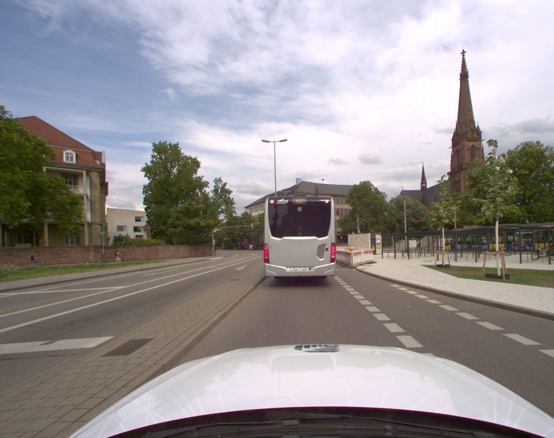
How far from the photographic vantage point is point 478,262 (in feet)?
58.5

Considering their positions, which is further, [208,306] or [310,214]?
[310,214]

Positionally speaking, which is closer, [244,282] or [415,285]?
[415,285]

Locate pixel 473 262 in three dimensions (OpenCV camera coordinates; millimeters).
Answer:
(14520, 3160, 18091)

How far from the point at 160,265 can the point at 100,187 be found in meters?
39.8

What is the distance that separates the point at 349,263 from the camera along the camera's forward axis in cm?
1792

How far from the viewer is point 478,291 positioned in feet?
22.7

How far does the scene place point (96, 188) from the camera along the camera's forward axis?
50.9m

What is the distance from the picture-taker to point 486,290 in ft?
23.4

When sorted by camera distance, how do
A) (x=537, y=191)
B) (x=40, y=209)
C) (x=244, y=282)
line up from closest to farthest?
(x=244, y=282)
(x=40, y=209)
(x=537, y=191)

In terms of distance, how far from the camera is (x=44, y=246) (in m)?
44.4

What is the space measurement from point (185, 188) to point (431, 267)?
47351 millimetres

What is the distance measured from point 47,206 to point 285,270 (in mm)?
43941

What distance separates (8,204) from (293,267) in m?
36.4

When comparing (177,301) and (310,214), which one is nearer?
(177,301)

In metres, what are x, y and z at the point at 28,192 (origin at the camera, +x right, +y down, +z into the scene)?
(-28.41, -2.76, 36.24)

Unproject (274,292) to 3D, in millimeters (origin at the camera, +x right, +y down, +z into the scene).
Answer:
(-30, 2319, 8626)

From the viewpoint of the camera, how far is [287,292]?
343 inches

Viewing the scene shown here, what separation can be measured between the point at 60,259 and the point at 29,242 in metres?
22.5

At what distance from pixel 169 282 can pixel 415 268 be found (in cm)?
1327

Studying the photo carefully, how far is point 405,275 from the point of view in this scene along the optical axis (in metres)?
11.3

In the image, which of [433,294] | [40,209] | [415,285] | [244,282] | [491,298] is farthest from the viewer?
[40,209]

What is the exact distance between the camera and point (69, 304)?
934cm
